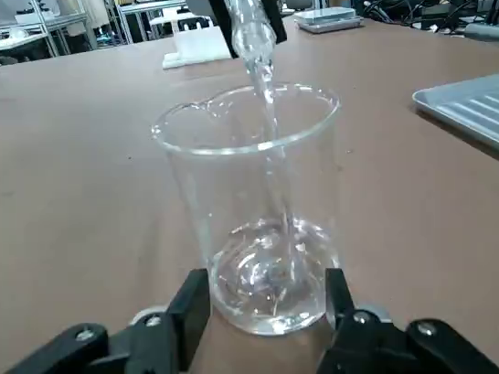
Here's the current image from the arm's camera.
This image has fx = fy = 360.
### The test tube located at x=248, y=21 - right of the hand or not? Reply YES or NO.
NO.

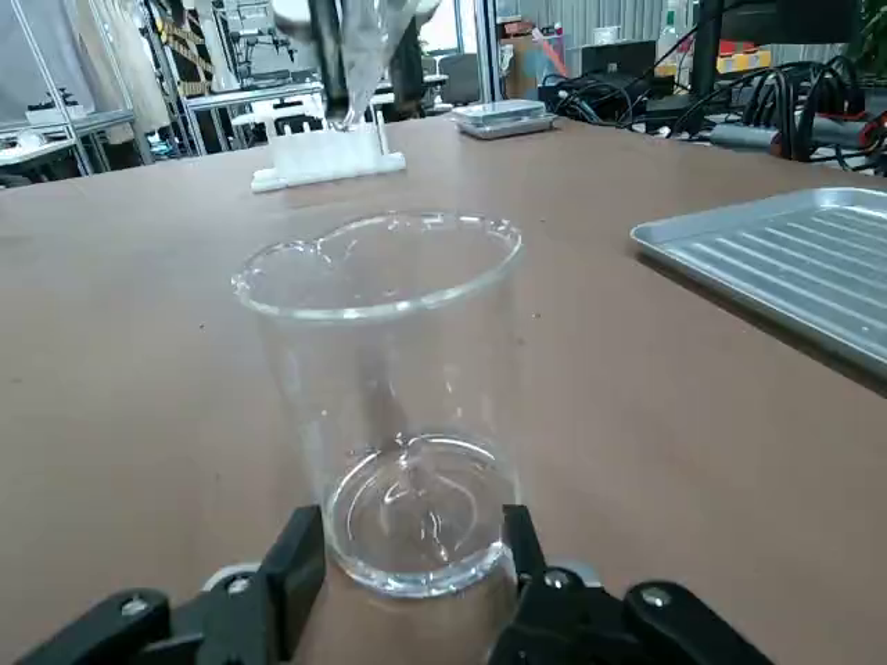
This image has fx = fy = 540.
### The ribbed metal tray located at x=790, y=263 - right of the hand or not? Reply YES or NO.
YES.

